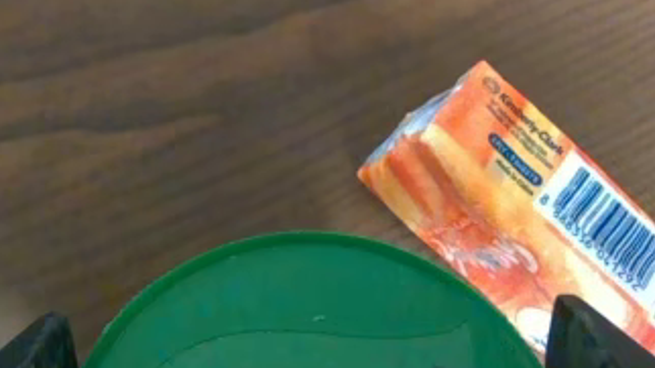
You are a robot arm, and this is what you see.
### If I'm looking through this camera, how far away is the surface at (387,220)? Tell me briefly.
Depth: 182 mm.

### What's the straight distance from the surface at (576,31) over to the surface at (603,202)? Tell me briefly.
roughly 89 mm

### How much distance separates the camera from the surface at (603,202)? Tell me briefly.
140 mm or so.

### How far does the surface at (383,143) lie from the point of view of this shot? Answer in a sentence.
The surface at (383,143) sits about 172 mm away.

